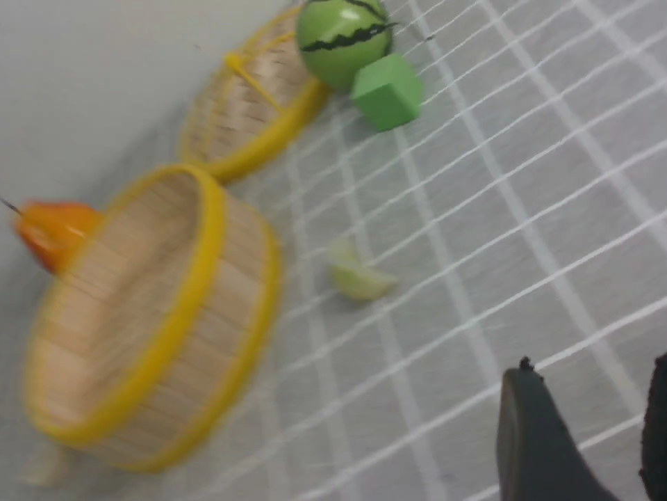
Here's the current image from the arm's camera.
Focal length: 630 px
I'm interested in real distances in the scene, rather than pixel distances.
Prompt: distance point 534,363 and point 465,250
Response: Roughly 83 mm

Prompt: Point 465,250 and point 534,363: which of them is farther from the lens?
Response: Point 465,250

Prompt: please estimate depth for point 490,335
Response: Roughly 295 mm

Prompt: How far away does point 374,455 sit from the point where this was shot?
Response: Roughly 307 mm

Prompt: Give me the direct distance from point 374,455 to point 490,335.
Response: Roughly 82 mm

